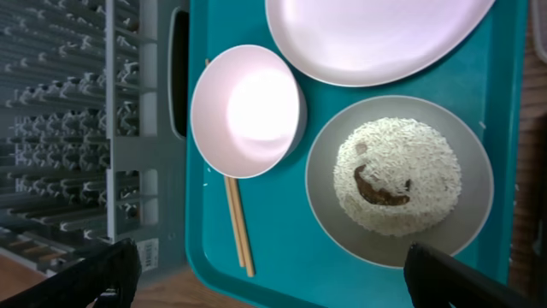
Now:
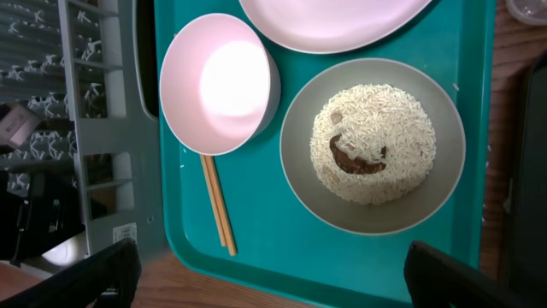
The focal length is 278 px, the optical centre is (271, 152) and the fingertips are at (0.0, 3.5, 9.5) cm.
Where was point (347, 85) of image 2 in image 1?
[373, 118]
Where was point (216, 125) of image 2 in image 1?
[243, 148]
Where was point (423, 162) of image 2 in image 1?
[448, 197]
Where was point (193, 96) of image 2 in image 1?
[222, 120]
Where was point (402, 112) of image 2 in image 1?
[428, 147]
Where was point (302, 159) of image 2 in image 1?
[326, 186]
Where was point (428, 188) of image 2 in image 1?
[453, 224]
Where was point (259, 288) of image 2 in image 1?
out of view
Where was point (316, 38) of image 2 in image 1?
[344, 70]
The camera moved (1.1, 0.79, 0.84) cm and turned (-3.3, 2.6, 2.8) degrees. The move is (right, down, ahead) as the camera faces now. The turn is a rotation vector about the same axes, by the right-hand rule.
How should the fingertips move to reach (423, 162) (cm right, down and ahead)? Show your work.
In image 1: (448, 197)
Lens distortion: small
With the camera's turn undone = (448, 197) rotated by (3.3, -2.6, -2.8) degrees = (431, 172)
Parallax in y = 172 - 162 = 10 px
Pixels from centre = 172 - 152 = 20 px
Depth = (focal length * move down - pixels from centre * move ahead) / parallax = (278 * 0.79 - 20 * 0.84) / 10 = (219.62 - 16.8) / 10 = 202.82 / 10 = 20.3 cm
Right of the camera = (x - centre x) * depth / focal length = (423 - 271) * 20.3 / 278 = 11.1 cm
Down from the camera = (y - centre y) * depth / focal length = (162 - 152) * 20.3 / 278 = 0.7 cm
Offset = (right, down, depth) - fingertips = (11.1, 0.7, 20.3) - (0.0, 3.5, 9.5) = (11.1, -2.8, 10.8) cm
Between the fingers? no
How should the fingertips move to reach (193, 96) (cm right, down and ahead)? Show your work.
In image 1: (222, 120)
Lens distortion: small
With the camera's turn undone = (222, 120) rotated by (3.3, -2.6, -2.8) degrees = (206, 106)
Parallax in x = 206 - 193 = 13 px
Pixels from centre = 206 - 271 = -65 px
Depth = (focal length * move right - pixels from centre * move ahead) / parallax = (278 * 1.1 - (-65) * 0.84) / 13 = (305.8 - (-54.6)) / 13 = 360.4 / 13 = 27.7 cm
Right of the camera = (x - centre x) * depth / focal length = (193 - 271) * 27.7 / 278 = -7.8 cm
Down from the camera = (y - centre y) * depth / focal length = (96 - 152) * 27.7 / 278 = -5.6 cm
Offset = (right, down, depth) - fingertips = (-7.8, -5.6, 27.7) - (0.0, 3.5, 9.5) = (-7.8, -9.1, 18.2) cm
Between the fingers? no
